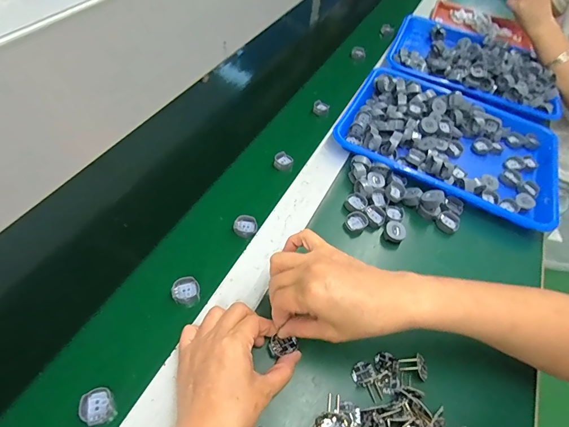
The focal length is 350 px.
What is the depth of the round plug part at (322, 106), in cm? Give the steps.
Endpoints: (313, 104), (327, 112)
True size ≈ 2.9 cm
Size in the image = √((327 − 313)² + (112 − 104)²) = 16 px
Depth = focal length × true size ÷ size in the image = 350 × 2.9 ÷ 16 = 63.4 cm
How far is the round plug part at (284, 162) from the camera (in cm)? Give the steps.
Endpoints: (283, 151), (283, 171)
True size ≈ 3.1 cm
Size in the image = 171 − 151 = 20 px
Depth = focal length × true size ÷ size in the image = 350 × 3.1 ÷ 20 = 54.2 cm
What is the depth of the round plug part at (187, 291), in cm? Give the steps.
Endpoints: (187, 276), (187, 307)
True size ≈ 3.4 cm
Size in the image = 307 − 276 = 31 px
Depth = focal length × true size ÷ size in the image = 350 × 3.4 ÷ 31 = 38.4 cm
